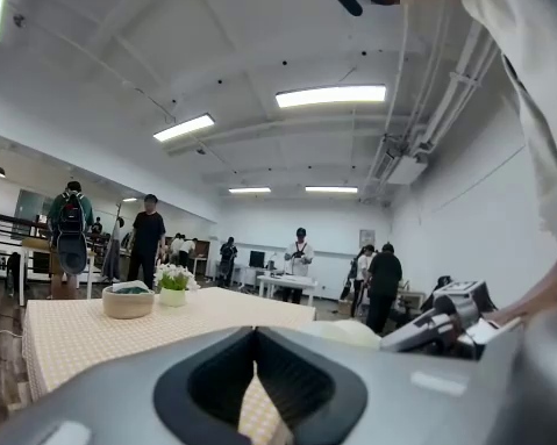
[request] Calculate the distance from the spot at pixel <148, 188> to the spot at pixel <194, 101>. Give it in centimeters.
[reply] Just about 216.7 cm.
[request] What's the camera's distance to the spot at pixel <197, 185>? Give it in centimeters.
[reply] Approximately 488.3 cm.
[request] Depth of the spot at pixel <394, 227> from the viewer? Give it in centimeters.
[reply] It's 474.4 cm away.
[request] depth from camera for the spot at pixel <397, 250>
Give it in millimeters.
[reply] That's 4366 mm.
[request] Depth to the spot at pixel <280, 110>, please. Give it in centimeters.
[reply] Roughly 286.0 cm.
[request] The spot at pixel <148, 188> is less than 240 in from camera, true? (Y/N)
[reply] Y
